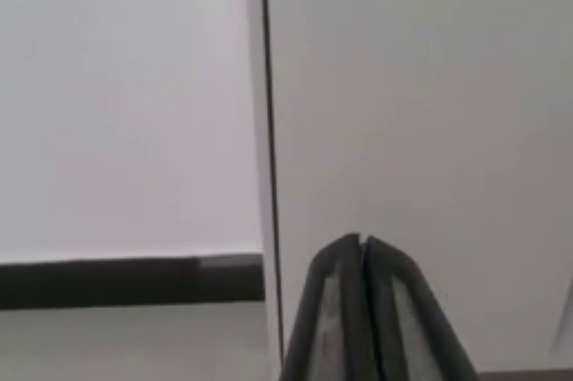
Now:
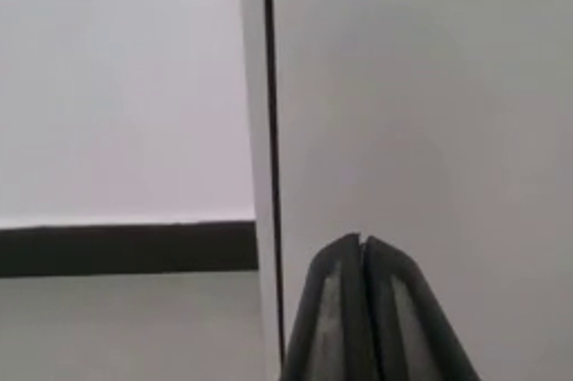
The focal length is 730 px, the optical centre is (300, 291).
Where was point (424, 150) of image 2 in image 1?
[379, 130]
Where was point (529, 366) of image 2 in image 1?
[479, 328]
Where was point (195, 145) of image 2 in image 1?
[211, 187]
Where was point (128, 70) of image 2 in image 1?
[160, 124]
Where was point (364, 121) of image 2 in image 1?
[336, 107]
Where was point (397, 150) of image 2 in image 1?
[360, 130]
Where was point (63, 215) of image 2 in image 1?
[100, 249]
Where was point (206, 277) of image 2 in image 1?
[217, 305]
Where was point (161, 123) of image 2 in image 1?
[184, 168]
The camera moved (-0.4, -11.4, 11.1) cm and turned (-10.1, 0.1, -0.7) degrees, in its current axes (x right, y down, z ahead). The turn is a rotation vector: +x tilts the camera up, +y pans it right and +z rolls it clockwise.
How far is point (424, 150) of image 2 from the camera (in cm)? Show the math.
In image 1: (379, 130)
Lens distortion: small
Corrected for the turn = (379, 130) rotated by (10.1, -0.1, 0.7) degrees = (385, -11)
Parallax in y = -11 - 150 = -161 px
Pixels from centre = -11 - 291 = -302 px
Depth = (focal length * move down - pixels from centre * move ahead) / parallax = (730 * (-11.4) - (-302) * 11.1) / (-161) = (-8322 - (-3352.2)) / (-161) = -4969.8 / (-161) = 30.9 cm
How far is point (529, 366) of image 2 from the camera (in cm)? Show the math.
In image 1: (479, 328)
Lens distortion: small
Corrected for the turn = (479, 328) rotated by (10.1, -0.1, 0.7) degrees = (479, 201)
Parallax in y = 201 - 366 = -165 px
Pixels from centre = 201 - 291 = -90 px
Depth = (focal length * move down - pixels from centre * move ahead) / parallax = (730 * (-11.4) - (-90) * 11.1) / (-165) = (-8322 - (-999)) / (-165) = -7323 / (-165) = 44.4 cm
